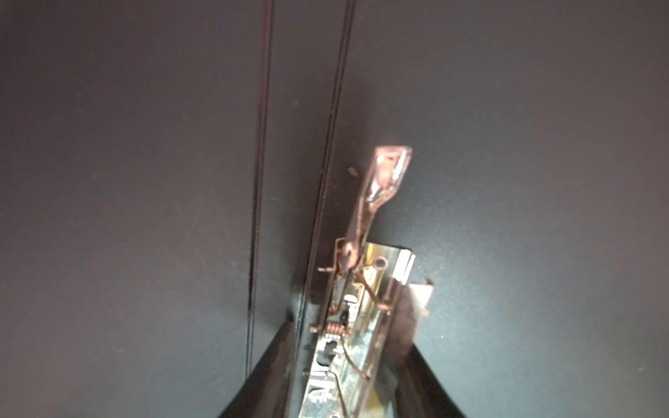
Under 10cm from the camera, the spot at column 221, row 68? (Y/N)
Y
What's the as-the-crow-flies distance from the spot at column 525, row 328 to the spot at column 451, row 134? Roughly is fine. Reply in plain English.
As the crow flies, the spot at column 525, row 328 to the spot at column 451, row 134 is 9cm.
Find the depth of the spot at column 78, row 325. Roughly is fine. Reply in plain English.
From the viewpoint of this photo, the spot at column 78, row 325 is 10cm away.
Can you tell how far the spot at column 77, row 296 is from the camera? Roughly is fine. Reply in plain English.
Measured from the camera, the spot at column 77, row 296 is 9cm away.
